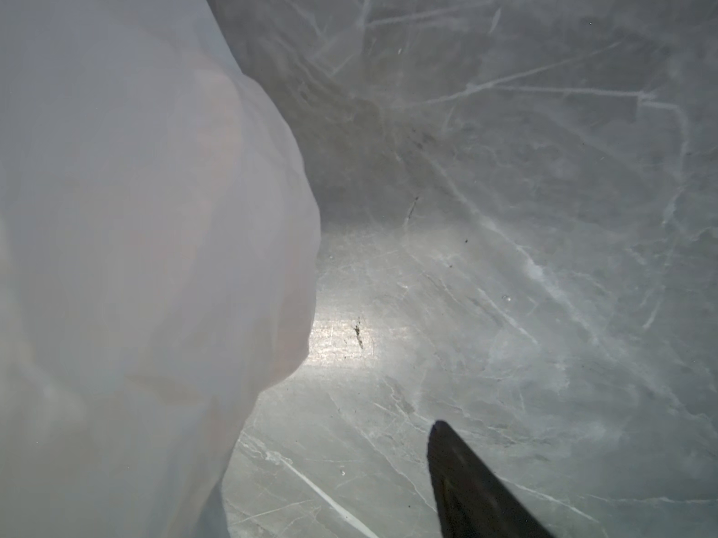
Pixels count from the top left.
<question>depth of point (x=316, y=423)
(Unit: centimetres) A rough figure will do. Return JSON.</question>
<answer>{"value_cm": 21}</answer>
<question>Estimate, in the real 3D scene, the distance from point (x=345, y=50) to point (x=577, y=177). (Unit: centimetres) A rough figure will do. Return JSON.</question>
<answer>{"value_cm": 14}</answer>
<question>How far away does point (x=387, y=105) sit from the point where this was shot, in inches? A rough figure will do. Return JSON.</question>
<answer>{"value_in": 7}</answer>
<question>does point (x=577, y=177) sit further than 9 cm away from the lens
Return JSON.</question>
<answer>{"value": true}</answer>
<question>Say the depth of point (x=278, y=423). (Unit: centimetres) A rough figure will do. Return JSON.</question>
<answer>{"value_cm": 21}</answer>
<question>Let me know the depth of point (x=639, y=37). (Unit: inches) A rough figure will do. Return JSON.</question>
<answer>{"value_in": 7}</answer>
